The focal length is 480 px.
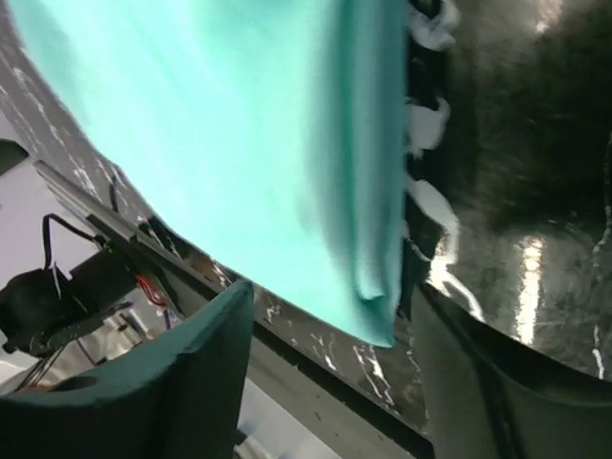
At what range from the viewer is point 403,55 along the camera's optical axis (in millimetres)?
117

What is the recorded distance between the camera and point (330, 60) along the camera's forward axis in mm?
109

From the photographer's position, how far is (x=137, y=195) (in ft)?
1.36

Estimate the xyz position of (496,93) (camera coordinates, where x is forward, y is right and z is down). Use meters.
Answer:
(0.110, 0.045, -0.032)

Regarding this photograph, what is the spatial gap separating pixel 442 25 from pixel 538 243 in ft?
0.21

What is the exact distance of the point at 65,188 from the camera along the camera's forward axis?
685 mm

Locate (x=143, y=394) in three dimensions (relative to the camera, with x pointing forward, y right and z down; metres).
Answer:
(0.069, -0.023, 0.023)

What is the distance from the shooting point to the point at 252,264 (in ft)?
0.69

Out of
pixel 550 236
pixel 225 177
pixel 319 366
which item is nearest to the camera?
pixel 550 236

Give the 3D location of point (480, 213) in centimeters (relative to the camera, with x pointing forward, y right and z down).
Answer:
(13.6, 5.1, -0.5)

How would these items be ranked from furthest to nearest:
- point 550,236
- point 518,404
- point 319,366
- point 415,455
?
point 319,366, point 415,455, point 550,236, point 518,404

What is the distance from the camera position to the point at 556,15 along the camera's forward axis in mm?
90

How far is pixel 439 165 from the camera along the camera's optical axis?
0.14 meters

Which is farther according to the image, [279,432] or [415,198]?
[279,432]

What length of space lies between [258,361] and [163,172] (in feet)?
0.89

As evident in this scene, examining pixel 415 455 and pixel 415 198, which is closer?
pixel 415 198

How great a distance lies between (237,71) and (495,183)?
0.252 ft

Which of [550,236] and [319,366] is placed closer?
[550,236]

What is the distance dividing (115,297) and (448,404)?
538 millimetres

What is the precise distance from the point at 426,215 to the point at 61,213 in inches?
32.19

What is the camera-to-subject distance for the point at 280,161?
145mm

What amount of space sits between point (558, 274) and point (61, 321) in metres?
0.53

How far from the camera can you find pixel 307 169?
0.14 m
